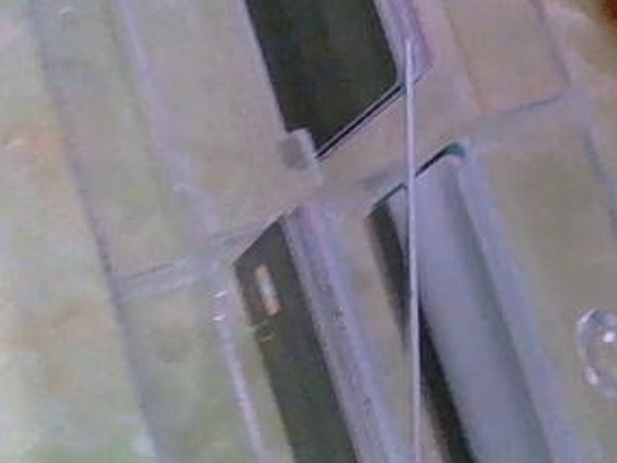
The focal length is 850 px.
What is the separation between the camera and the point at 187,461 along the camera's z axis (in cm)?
23.2

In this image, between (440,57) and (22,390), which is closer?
(22,390)

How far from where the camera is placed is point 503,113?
0.251 metres

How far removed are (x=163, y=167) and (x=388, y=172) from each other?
64mm

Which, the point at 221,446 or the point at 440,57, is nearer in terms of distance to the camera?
the point at 221,446

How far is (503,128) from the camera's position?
25.0cm

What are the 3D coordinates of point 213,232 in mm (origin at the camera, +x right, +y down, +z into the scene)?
(-26, 0, 242)

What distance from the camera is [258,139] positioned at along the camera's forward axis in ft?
0.809

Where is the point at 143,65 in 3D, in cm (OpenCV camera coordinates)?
(-4.7, -4.8, 24.8)

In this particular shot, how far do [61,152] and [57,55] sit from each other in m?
0.029

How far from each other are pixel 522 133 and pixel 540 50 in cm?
2.7

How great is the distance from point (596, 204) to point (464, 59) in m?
0.060

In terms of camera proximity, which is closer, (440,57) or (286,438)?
(286,438)

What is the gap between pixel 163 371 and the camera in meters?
0.235

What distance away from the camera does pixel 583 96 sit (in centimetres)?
25.3

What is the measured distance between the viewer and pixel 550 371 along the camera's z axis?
240mm

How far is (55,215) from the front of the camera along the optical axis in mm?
241

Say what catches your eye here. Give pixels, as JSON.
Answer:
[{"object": "thin credit card", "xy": [414, 308]}, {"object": "clear slotted stand", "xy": [139, 91]}]
